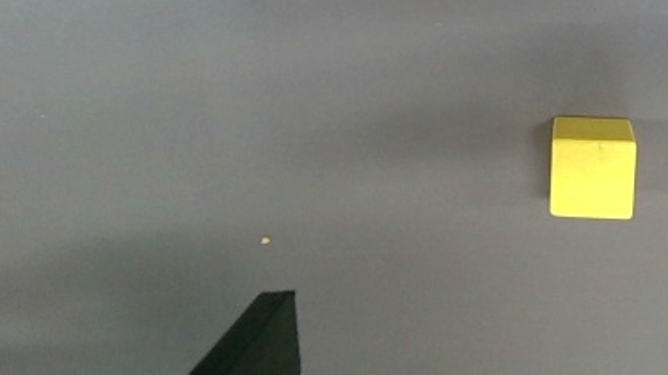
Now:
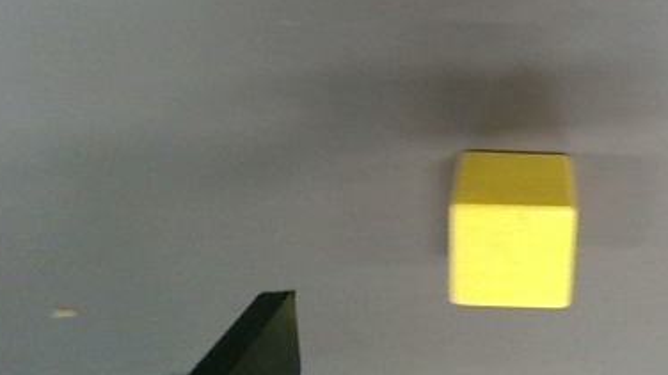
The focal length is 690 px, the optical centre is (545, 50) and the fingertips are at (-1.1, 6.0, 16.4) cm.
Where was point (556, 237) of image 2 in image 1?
[624, 164]
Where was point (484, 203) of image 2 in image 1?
[572, 139]
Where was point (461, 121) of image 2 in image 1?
[551, 95]
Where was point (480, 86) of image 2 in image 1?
[567, 68]
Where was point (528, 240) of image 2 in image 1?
[604, 166]
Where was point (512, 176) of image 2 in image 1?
[591, 126]
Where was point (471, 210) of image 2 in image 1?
[563, 144]
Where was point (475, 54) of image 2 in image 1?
[563, 46]
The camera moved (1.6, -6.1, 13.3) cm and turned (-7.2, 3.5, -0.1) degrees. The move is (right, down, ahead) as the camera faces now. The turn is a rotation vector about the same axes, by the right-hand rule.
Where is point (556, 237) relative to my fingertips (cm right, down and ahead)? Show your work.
Match in image 1: (624, 164)
Lens distortion: small
With the camera's turn undone = (624, 164) rotated by (7.2, -3.5, 0.1) degrees = (581, 76)
Shift in y = 76 − 237 = -161 px
Pixels from centre = 76 − 50 = 26 px
Depth = (focal length × move down − pixels from centre × move ahead) / shift = (690 × (-6.1) − 26 × 13.3) / (-161) = (-4209 − 345.8) / (-161) = -4554.8 / (-161) = 28.3 cm
Right of the camera = (x − centre x) × depth / focal length = (556 − 545) × 28.3 / 690 = 0.5 cm
Down from the camera = (y − centre y) × depth / focal length = (237 − 50) × 28.3 / 690 = 7.7 cm
Offset = (right, down, depth) − fingertips = (0.5, 7.7, 28.3) − (-1.1, 6.0, 16.4) = (1.6, 1.7, 11.9) cm
Between the fingers? no
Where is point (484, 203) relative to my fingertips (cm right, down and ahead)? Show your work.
Match in image 1: (572, 139)
Lens distortion: small
With the camera's turn undone = (572, 139) rotated by (7.2, -3.5, 0.1) degrees = (530, 52)
Shift in y = 52 − 203 = -151 px
Pixels from centre = 52 − 50 = 2 px
Depth = (focal length × move down − pixels from centre × move ahead) / shift = (690 × (-6.1) − 2 × 13.3) / (-151) = (-4209 − 26.6) / (-151) = -4235.6 / (-151) = 28.1 cm
Right of the camera = (x − centre x) × depth / focal length = (484 − 545) × 28.1 / 690 = -2.5 cm
Down from the camera = (y − centre y) × depth / focal length = (203 − 50) × 28.1 / 690 = 6.2 cm
Offset = (right, down, depth) − fingertips = (-2.5, 6.2, 28.1) − (-1.1, 6.0, 16.4) = (-1.4, 0.2, 11.7) cm
Between the fingers? no
